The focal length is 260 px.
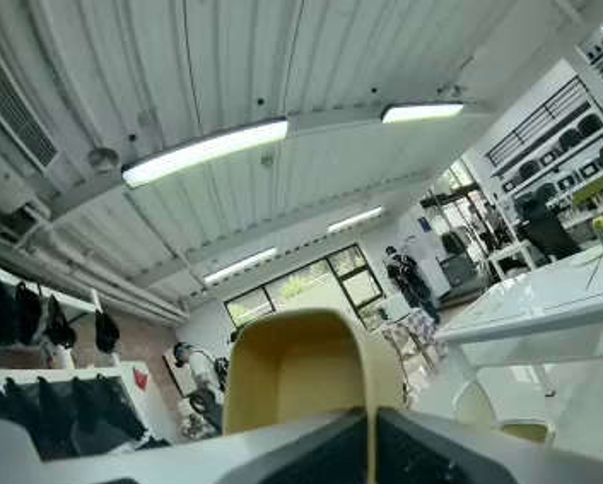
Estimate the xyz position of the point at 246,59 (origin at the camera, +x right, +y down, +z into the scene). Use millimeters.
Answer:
(-460, -1356, 1812)

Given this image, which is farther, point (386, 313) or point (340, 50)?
point (386, 313)

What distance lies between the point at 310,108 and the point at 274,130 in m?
0.714

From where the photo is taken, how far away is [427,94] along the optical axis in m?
2.904

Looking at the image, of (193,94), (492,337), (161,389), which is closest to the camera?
(492,337)

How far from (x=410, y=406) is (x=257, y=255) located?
3171 millimetres

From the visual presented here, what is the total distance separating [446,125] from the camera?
3.700 meters

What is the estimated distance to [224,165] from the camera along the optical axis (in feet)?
9.017

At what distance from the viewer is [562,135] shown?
87.28 inches

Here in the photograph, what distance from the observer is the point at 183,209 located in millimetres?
3062

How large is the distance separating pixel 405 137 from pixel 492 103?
171.9 centimetres

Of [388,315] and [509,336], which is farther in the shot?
[388,315]

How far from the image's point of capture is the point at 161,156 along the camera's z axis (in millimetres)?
1774

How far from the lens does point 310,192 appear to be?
13.466ft

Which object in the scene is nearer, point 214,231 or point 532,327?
point 532,327

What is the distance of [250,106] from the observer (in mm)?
2242

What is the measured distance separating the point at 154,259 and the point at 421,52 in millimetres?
4142

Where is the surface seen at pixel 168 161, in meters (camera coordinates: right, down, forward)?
(-0.964, -0.579, 1.843)

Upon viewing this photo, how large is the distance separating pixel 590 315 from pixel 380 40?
2568 millimetres

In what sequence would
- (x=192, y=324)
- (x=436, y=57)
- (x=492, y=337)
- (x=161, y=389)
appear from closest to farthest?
1. (x=492, y=337)
2. (x=436, y=57)
3. (x=161, y=389)
4. (x=192, y=324)

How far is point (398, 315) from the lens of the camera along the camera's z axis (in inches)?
103.85

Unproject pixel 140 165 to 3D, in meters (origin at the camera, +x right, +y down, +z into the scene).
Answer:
(-1.116, -0.539, 1.735)

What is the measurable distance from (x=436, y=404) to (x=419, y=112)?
2.999 m
